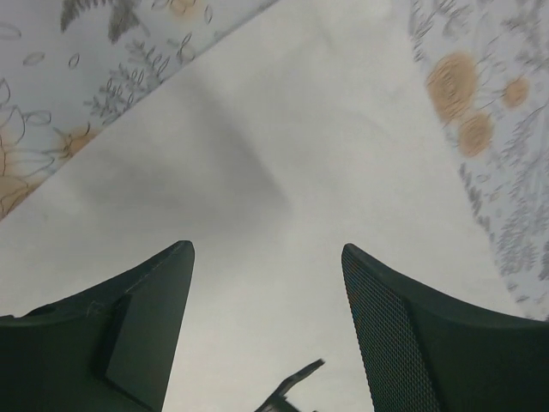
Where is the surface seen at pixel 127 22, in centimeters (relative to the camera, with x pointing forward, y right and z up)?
(14.5, -6.1, 8.1)

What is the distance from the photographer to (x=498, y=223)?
26.1 centimetres

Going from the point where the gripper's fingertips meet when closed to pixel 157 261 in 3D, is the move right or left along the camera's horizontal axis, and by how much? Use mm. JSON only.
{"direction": "left", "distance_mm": 36}

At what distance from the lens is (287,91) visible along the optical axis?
0.177 m

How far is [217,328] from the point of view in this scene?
0.699ft

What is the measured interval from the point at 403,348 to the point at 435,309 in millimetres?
13

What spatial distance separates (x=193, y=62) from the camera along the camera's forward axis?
6.24 inches

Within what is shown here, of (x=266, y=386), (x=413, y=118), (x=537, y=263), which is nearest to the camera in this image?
(x=413, y=118)

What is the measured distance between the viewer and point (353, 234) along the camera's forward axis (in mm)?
221

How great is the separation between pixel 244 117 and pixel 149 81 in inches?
1.89

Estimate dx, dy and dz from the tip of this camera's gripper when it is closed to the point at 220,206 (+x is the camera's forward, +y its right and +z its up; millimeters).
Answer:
(37, -25, 19)

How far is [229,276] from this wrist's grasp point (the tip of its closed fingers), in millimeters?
63

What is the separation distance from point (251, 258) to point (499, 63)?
0.657 feet

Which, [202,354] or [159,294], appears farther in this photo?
[202,354]

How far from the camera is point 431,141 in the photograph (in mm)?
216

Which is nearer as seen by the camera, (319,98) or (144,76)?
(144,76)

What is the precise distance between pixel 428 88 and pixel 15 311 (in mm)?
262

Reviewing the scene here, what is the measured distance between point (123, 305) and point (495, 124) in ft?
0.833

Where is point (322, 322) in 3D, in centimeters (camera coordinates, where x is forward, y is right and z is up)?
(23.9, 3.9, -8.0)

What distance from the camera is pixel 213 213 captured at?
0.187 metres

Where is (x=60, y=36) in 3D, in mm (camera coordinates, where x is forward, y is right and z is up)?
(140, -87, 73)

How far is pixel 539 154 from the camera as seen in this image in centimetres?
25.1

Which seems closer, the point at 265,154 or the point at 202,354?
the point at 265,154

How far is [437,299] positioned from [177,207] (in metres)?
0.135

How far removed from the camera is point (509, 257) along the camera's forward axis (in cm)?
28.0

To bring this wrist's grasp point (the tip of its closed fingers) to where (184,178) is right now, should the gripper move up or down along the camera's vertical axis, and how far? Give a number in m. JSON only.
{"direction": "up", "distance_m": 0.034}

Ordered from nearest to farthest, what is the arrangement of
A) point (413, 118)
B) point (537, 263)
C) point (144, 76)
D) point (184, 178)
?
point (144, 76) < point (184, 178) < point (413, 118) < point (537, 263)
